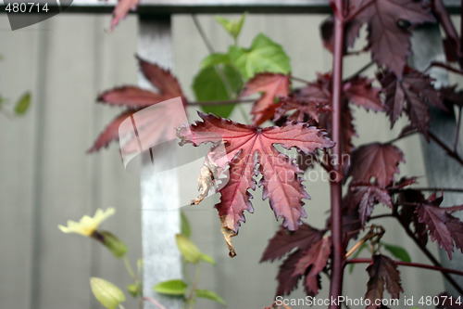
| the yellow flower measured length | 1.9 inches |
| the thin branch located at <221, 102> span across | 0.1 inches |
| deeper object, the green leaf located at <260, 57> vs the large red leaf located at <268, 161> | the green leaf |
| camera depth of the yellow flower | 21.8 inches |
